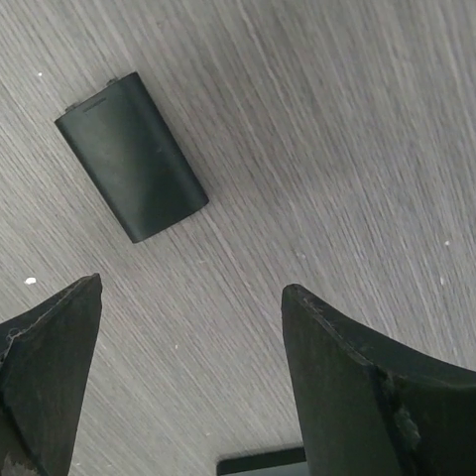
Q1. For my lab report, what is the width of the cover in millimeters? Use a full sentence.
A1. Width-wise, the cover comes in at 38 mm.

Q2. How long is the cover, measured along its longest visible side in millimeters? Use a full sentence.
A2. From one end to the other, the cover is roughly 62 mm.

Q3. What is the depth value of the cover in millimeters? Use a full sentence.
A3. Measured from the camera, the cover is 177 mm away.

